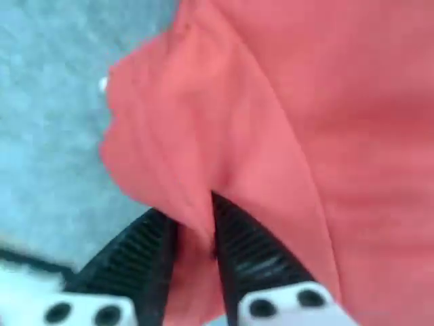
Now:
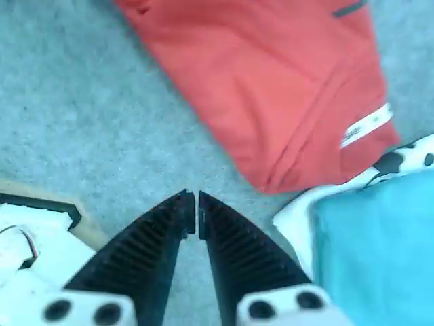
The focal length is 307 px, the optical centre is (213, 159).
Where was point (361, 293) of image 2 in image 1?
out of view
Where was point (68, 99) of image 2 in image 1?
[85, 112]
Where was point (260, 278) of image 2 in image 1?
on the gripper
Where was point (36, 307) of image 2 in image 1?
on the gripper
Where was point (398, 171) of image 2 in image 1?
out of view
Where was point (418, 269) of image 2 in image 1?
out of view
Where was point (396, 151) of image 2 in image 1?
out of view
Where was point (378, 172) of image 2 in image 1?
out of view
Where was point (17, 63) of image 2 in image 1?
out of view
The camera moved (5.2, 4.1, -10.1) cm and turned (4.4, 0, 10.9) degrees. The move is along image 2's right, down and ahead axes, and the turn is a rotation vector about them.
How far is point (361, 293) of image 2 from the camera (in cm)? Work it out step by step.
Match in image 1: out of view, so can't triangulate
Depth ≈ 23.4 cm
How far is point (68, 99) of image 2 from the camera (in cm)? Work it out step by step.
Match in image 1: (85, 112)
Lens distortion: small
Corrected for the turn = (85, 112) rotated by (-4.4, 0, -10.9) degrees = (81, 161)
Parallax in y = 161 − 99 = 62 px
Pixels from centre = 161 − 159 = 2 px
Depth = (focal length × move down − pixels from centre × move ahead) / parallax = (307 × 4.1 − 2 × (-10.1)) / 62 = (1258.7 − (-20.2)) / 62 = 1278.9 / 62 = 20.6 cm
